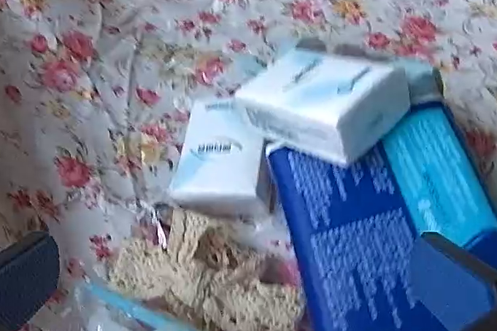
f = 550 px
Question: Would the blue tissue package mostly fit inside a crop of the image's left half?
Answer: no

Question: If the screen darkens row by row starting at the bottom, which of the tissue pack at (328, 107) or the blue tissue package goes dark first?
Answer: the blue tissue package

Question: The tissue pack never gets reached by a sideways scan starting at the image centre if the scan goes which way, right or left?
Answer: left

